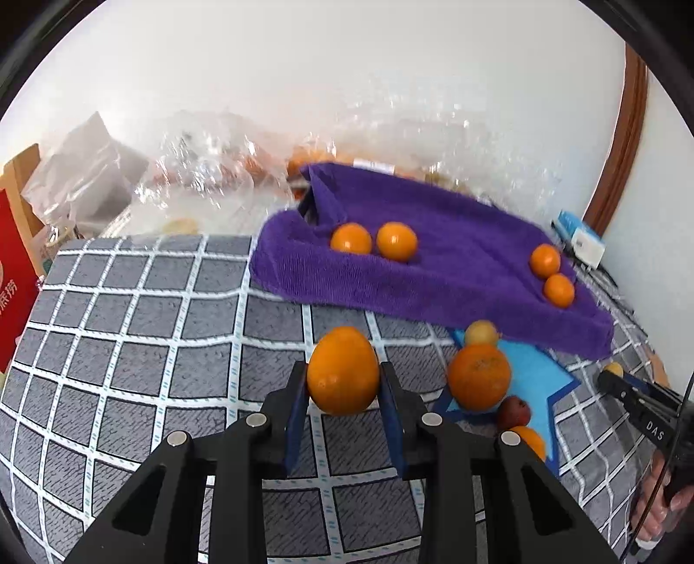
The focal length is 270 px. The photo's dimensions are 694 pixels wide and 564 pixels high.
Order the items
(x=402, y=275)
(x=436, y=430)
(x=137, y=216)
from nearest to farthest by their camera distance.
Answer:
1. (x=436, y=430)
2. (x=402, y=275)
3. (x=137, y=216)

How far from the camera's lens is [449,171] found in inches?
13.99

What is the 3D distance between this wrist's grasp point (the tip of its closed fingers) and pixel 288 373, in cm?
3.2

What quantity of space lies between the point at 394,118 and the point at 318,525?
0.459m

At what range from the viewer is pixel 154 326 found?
143 millimetres

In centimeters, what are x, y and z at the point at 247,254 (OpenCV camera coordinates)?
(-7.5, -3.5, 20.1)

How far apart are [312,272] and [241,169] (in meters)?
0.172

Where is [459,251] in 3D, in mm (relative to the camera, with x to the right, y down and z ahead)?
(123, -50, 260)

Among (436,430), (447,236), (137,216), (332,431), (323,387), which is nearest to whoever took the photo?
(436,430)

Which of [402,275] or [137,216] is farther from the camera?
[137,216]

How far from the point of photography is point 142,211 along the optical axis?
0.649ft

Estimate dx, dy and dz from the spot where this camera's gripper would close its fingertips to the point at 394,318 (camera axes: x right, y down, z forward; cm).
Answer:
(3.6, -2.2, 5.3)

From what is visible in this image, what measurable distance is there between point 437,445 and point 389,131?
404 millimetres

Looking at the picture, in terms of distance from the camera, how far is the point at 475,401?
128 millimetres

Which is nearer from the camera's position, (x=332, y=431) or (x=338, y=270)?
(x=332, y=431)

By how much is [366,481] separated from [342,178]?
0.999 feet

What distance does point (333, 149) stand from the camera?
33.5cm

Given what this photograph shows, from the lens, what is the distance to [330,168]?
0.293 metres

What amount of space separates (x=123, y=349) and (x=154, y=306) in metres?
0.039

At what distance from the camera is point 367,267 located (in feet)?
0.534

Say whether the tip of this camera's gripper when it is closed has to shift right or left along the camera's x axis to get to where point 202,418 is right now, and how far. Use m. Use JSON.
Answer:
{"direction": "left", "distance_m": 0.070}

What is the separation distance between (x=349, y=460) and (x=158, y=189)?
28.6 centimetres

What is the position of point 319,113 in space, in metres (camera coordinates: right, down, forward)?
(-0.038, -0.304, 0.361)

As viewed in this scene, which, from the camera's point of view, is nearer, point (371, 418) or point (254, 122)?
point (371, 418)

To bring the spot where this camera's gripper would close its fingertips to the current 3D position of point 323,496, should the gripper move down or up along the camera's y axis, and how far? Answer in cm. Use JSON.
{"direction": "down", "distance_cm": 5.4}

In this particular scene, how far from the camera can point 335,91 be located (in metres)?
0.336

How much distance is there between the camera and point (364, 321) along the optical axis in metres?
0.178
